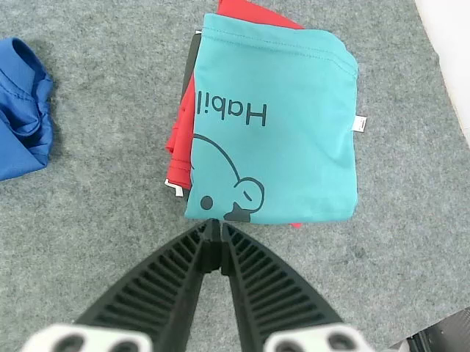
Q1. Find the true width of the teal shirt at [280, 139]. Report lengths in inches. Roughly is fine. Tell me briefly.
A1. Close to 5 in.

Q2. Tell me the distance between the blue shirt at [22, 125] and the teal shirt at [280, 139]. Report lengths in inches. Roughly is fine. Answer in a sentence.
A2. They're about 8 in apart.

